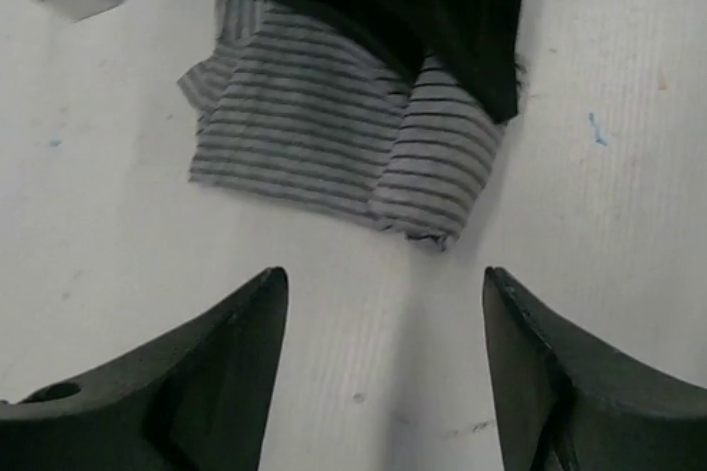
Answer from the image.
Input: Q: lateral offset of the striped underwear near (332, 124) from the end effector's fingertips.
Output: left by 31 mm
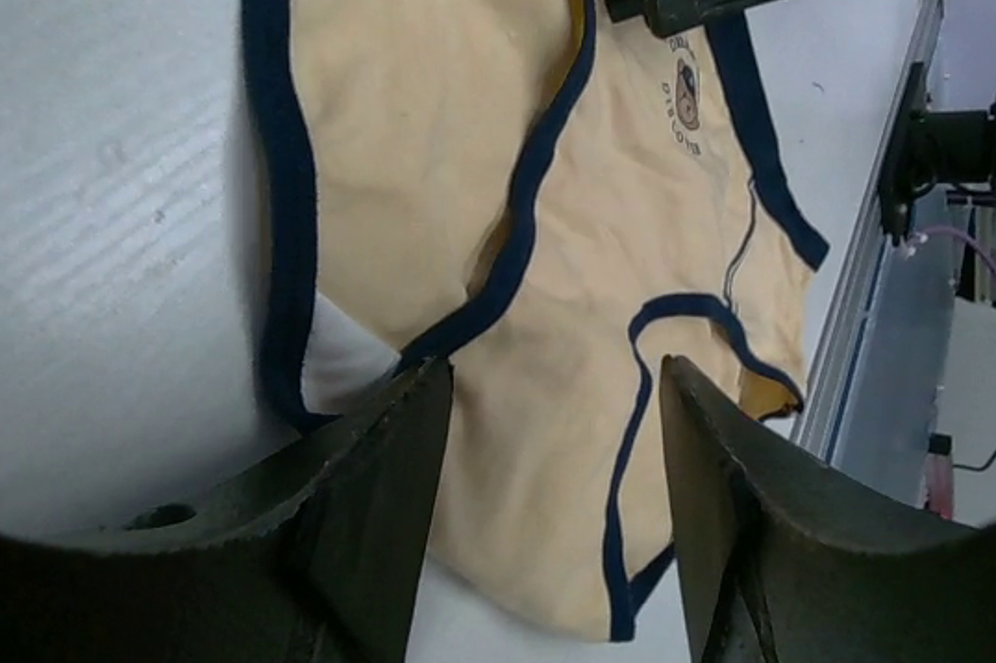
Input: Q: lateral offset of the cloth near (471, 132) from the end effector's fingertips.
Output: left by 18 mm
